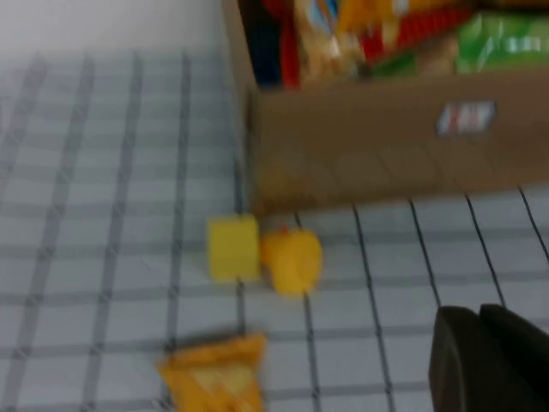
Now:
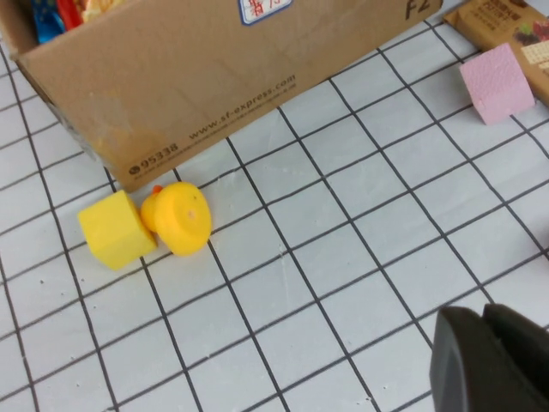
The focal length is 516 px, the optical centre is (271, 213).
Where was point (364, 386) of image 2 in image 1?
out of view
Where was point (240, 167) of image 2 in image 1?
[359, 242]
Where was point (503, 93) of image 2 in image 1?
out of view
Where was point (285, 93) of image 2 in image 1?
[423, 195]
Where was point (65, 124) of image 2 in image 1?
[246, 148]
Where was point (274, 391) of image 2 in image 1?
out of view
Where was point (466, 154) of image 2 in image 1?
out of view
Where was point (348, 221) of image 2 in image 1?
hidden
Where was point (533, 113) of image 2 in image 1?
out of view
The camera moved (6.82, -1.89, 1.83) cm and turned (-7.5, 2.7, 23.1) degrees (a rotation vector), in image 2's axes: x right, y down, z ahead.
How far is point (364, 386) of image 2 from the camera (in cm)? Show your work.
In image 1: out of view, so can't triangulate
Estimated depth: about 31.5 cm
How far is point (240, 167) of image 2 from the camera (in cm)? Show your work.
In image 1: (359, 242)
Lens distortion: small
Corrected for the turn = (359, 242) rotated by (7.5, -2.7, -23.1) degrees = (326, 144)
Shift in x = 326 - 240 = 86 px
Pixels from centre = 326 - 271 = 55 px
Depth = (focal length * move right - pixels from centre * move ahead) / shift = (516 * 6.82 - 55 * 1.83) / 86 = (3519.12 - 100.65) / 86 = 3418.47 / 86 = 39.7 cm
